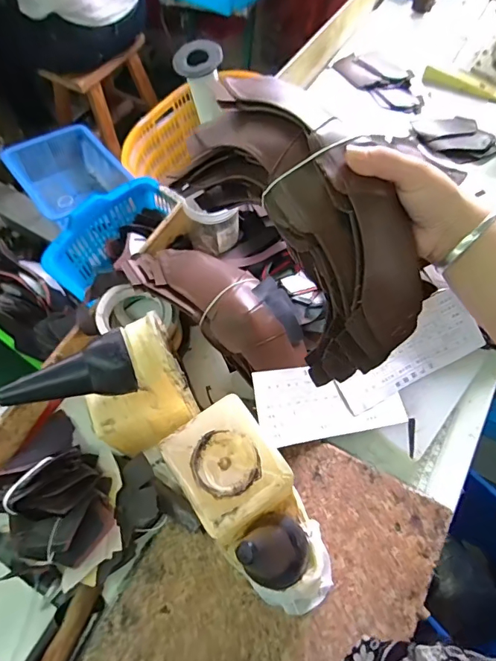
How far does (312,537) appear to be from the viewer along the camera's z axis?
1.564 feet

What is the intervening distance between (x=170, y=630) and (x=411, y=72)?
1080mm

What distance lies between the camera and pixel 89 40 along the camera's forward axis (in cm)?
132.1

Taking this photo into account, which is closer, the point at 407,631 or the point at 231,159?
the point at 231,159

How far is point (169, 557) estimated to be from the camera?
20.17 inches

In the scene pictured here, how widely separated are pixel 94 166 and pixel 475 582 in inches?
63.65

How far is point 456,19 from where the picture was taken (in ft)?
3.33

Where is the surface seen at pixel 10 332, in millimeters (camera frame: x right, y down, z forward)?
(-734, 6, 1357)

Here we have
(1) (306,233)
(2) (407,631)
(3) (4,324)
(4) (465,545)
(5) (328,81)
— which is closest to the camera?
(1) (306,233)

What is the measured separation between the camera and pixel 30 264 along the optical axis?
51.91 inches

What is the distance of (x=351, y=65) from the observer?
95.9cm

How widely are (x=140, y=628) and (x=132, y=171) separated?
1298 mm

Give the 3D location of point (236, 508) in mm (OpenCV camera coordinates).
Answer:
(-11, 173, 425)

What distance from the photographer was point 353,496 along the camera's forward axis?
1.777ft

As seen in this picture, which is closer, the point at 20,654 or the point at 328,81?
the point at 20,654

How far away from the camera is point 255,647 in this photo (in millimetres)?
471

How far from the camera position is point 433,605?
3.335ft

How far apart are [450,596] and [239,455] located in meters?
0.88

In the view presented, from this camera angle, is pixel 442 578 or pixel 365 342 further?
pixel 442 578

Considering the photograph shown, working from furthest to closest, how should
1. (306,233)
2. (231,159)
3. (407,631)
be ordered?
(407,631) → (231,159) → (306,233)

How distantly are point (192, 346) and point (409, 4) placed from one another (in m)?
1.03

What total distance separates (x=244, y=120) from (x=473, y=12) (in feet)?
3.32

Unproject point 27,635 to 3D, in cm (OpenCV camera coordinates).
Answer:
(-25.4, 35.0, 50.3)
